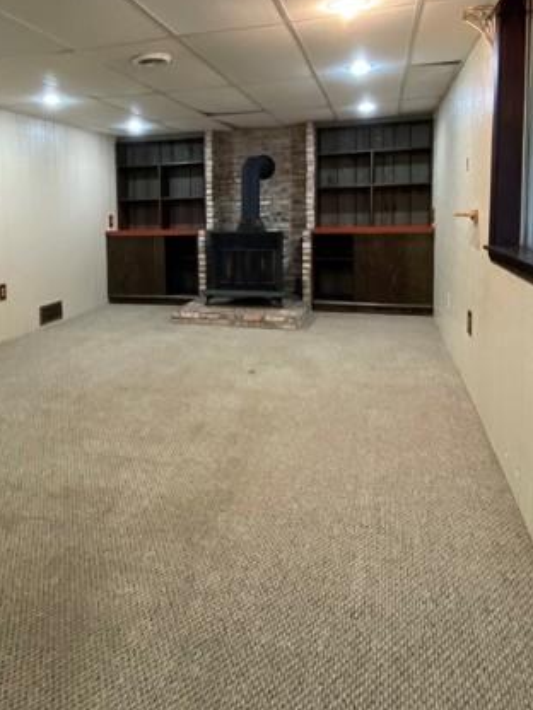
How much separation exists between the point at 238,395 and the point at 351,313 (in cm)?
263

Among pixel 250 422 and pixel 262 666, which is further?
pixel 250 422

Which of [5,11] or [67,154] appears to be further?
[67,154]

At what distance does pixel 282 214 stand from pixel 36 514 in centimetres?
467

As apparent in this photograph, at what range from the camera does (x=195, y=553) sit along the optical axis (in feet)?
6.14

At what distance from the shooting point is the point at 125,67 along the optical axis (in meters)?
2.85

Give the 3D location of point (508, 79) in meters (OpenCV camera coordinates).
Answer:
(1.10, -1.28, 2.21)

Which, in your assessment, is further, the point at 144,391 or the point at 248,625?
the point at 144,391

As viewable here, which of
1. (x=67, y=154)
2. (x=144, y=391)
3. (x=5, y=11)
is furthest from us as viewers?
(x=67, y=154)

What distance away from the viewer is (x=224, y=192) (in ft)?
19.3

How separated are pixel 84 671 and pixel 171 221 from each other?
18.3ft

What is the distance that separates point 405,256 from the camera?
5290 millimetres

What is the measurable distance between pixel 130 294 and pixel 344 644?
5.10 meters

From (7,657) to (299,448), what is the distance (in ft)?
4.84

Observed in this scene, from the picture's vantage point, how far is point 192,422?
2852 mm

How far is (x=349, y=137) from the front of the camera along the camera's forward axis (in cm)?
549

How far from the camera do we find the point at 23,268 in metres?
4.49

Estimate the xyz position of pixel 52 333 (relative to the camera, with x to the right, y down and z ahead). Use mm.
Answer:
(-2072, -245, 4644)

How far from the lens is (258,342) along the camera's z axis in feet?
14.6

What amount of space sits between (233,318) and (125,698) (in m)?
3.85

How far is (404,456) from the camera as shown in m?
2.55

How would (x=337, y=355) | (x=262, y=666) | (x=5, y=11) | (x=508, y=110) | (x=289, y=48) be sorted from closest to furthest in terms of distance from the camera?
(x=262, y=666) < (x=5, y=11) < (x=508, y=110) < (x=289, y=48) < (x=337, y=355)

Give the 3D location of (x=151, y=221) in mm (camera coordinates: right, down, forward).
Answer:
(-1550, -1831, 6303)
